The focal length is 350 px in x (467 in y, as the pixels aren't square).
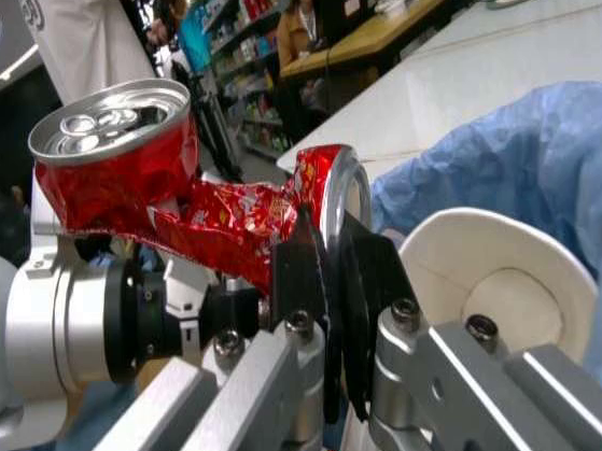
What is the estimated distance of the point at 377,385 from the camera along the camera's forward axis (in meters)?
0.092

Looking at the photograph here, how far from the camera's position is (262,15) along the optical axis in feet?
9.106

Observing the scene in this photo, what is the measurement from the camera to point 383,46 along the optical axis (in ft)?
4.424

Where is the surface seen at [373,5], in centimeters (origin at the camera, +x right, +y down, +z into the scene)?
(38.3, -87.5, 185.7)

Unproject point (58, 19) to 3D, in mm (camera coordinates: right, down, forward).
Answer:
(-678, -431, 936)

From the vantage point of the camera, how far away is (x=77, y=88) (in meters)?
1.041

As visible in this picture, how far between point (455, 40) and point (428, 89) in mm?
205

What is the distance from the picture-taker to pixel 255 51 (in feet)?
10.174

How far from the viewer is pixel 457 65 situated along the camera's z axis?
0.673m

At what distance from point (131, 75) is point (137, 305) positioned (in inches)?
40.87

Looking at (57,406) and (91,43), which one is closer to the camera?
(57,406)

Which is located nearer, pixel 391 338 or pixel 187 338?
pixel 391 338

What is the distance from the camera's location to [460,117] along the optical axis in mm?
519

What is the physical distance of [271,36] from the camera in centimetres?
283.7

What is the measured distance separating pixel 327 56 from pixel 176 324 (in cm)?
163.7

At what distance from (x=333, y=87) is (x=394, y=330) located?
191.2 centimetres

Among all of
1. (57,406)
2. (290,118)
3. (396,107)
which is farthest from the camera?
(290,118)

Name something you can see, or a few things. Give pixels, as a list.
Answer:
- paper cup (489, 284)
- crushed red can (177, 198)
